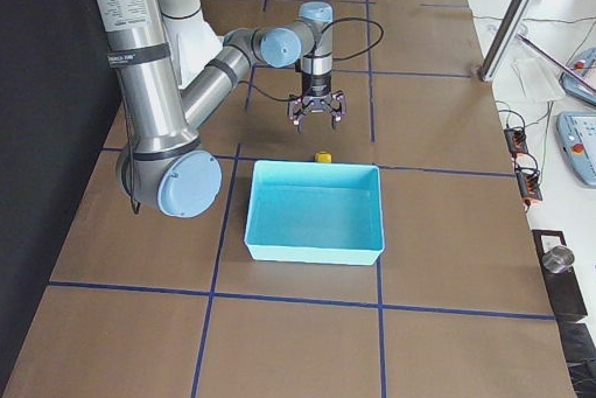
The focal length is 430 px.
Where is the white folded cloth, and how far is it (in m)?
(532, 78), 1.592 m
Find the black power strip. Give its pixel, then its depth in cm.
(530, 190), 127.6 cm
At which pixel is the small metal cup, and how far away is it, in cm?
(556, 259), 108.3 cm
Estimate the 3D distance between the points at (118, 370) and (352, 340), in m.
0.51
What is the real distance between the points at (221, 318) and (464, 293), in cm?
57.8
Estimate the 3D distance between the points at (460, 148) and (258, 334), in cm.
78.1
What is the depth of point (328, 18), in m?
0.95
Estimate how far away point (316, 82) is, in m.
1.02
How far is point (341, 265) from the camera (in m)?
1.06
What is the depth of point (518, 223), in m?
1.13
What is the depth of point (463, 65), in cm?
148.7
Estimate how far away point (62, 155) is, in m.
1.24
